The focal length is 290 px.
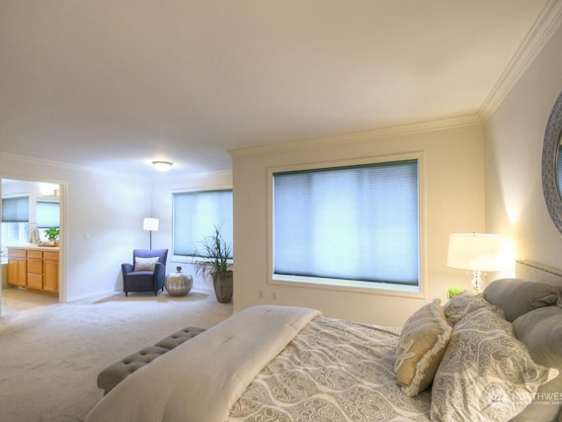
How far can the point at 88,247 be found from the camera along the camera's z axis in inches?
210

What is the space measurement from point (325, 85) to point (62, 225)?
5.13 meters

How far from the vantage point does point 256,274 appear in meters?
4.20

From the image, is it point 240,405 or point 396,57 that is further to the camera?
point 396,57

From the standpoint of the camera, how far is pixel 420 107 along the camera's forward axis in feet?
9.38

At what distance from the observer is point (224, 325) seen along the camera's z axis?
1.99 metres

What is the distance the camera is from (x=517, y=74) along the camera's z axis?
6.99 feet

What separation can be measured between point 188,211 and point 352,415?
564 centimetres

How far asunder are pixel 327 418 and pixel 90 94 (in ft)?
9.28

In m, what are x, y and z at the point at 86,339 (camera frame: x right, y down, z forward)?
(-2.33, 1.54, 3.34)

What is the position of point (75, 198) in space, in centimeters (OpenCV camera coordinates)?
(-378, -24, 512)

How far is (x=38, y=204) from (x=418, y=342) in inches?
324

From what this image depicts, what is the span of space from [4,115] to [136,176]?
137 inches

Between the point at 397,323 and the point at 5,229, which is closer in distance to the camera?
the point at 397,323

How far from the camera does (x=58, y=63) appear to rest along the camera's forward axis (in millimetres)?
1916

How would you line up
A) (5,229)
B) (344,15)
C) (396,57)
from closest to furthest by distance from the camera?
1. (344,15)
2. (396,57)
3. (5,229)

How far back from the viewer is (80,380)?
246cm

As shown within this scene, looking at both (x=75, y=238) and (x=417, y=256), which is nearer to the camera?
(x=417, y=256)

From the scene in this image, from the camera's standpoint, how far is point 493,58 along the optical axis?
2.05 m

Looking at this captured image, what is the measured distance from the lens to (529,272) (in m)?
1.93

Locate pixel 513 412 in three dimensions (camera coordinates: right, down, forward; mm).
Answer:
(782, 681, 1007)

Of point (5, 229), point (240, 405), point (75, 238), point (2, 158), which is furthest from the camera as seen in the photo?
point (5, 229)

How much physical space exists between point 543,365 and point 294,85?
2182mm
